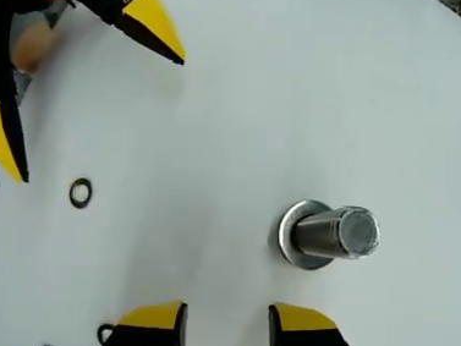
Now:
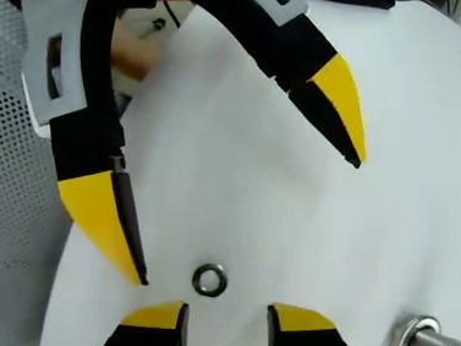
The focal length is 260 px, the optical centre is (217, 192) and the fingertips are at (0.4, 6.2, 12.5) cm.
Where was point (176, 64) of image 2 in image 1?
[66, 37]
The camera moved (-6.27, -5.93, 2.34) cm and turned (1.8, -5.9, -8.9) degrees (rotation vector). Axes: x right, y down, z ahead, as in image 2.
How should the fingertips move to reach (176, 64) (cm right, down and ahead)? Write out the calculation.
Match in image 1: (66, 37)
Lens distortion: too large to triangulate
Estimated depth ≈ 16.9 cm
Right of the camera ≈ -2.9 cm
Down from the camera ≈ -9.2 cm
From the fingertips = (right, down, depth) - fingertips = (-2.9, -9.2, 16.9) - (0.4, 6.2, 12.5) = (-3.3, -15.4, 4.4) cm
Is that point where the fingertips would close? no
